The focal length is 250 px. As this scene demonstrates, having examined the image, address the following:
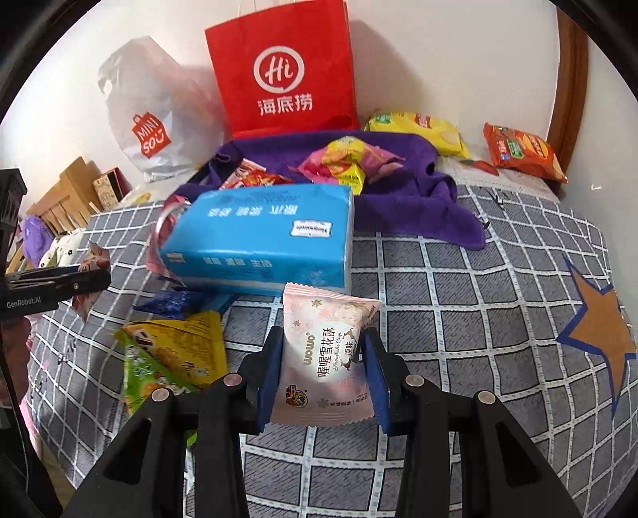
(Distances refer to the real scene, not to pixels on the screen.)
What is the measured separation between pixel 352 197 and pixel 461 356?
14.9 cm

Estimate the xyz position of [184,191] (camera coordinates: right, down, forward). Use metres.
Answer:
(-0.188, -0.107, 0.280)

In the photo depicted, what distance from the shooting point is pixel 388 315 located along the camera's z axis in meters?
0.179

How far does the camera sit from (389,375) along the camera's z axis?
0.081 metres

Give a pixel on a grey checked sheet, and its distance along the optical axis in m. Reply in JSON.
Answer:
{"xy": [459, 279], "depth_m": 0.192}

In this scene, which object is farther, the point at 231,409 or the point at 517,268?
the point at 517,268

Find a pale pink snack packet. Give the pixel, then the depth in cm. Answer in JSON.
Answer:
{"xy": [325, 363], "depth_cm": 10.1}

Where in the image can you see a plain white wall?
(439,60)

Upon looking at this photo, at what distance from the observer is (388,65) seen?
1.069 feet

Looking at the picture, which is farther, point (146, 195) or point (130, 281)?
point (146, 195)

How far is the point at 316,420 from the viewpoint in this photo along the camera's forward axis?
0.323 ft

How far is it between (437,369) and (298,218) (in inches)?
5.66

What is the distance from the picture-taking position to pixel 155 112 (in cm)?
29.0

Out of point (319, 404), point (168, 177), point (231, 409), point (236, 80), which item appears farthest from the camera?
point (168, 177)

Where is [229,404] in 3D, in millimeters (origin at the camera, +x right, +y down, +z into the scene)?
(-30, 42, 65)

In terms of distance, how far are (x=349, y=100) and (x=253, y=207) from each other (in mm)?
265

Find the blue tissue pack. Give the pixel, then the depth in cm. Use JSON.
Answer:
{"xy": [263, 239], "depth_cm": 16.3}

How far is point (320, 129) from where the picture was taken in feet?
1.167

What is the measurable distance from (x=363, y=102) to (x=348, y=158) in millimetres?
279

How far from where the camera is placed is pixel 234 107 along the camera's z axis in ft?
1.114

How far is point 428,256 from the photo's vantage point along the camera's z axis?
21.2 cm
